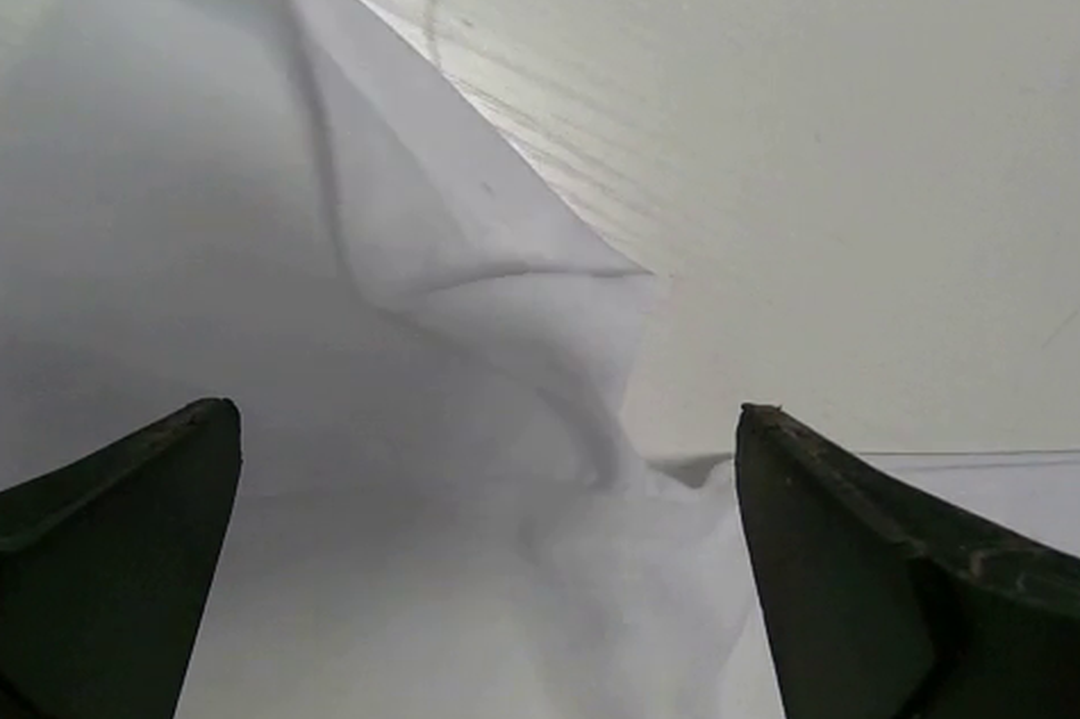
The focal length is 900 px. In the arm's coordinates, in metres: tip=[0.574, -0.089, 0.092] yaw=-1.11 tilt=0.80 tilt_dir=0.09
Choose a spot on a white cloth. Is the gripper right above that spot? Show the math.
White cloth: at (483, 645)
Where the gripper would land: (391, 348)
Error right in the image ≈ 0.023 m
Error up in the image ≈ -0.083 m
Image right, in the arm's axes = (cos(yaw), sin(yaw)) = (cos(-1.11), sin(-1.11)) = (0.445, -0.896)
Image up, in the arm's axes = (-sin(yaw), cos(yaw)) = (0.896, 0.445)
Move = error right × image right + error up × image up = 0.023 × (0.445, -0.896) + (-0.083) × (0.896, 0.445) = (-0.064, -0.058) m
Target = tip + move = (0.574, -0.089) + (-0.064, -0.058) = (0.510, -0.147) m
Distance to move = √((-0.064)² + (-0.058)²) = 0.086 m
Lined up (within 0.02 m)? 0.086 ≥ 0.02, so no
